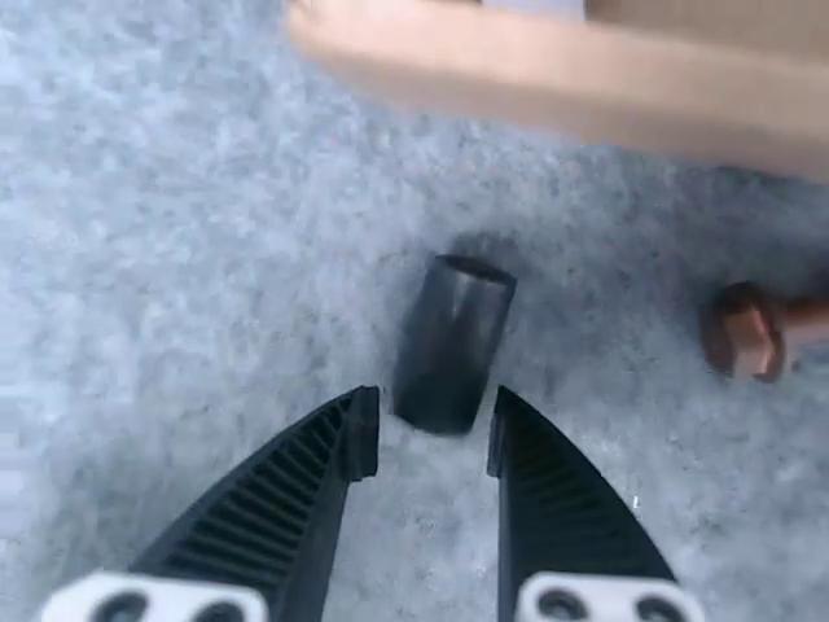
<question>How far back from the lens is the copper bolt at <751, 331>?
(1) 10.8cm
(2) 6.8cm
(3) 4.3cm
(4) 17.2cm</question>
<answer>1</answer>
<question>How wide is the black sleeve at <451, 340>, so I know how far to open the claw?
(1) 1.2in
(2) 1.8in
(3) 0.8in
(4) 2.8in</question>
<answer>3</answer>
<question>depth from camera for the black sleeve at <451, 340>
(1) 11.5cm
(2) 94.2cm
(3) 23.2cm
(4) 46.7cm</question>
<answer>1</answer>
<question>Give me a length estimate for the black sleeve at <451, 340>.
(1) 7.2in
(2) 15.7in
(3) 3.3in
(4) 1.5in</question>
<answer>4</answer>
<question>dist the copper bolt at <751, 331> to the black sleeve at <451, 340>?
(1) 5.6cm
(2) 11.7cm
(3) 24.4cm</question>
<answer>1</answer>
